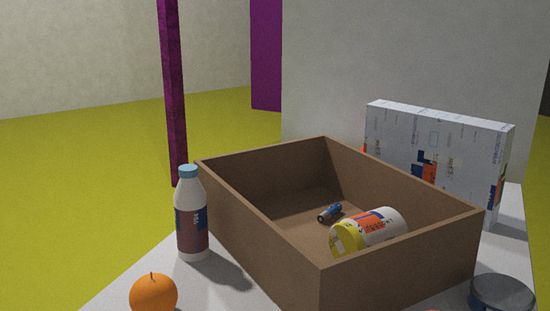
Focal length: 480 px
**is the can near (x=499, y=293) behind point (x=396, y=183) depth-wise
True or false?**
false

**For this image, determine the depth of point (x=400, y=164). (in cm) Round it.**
97

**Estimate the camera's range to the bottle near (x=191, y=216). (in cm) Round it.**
76

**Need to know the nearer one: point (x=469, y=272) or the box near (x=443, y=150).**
point (x=469, y=272)

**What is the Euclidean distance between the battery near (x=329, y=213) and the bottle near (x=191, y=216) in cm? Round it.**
28

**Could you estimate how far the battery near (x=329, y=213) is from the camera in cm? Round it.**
91

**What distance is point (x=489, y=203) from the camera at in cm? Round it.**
87

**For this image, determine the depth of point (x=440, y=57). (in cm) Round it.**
112

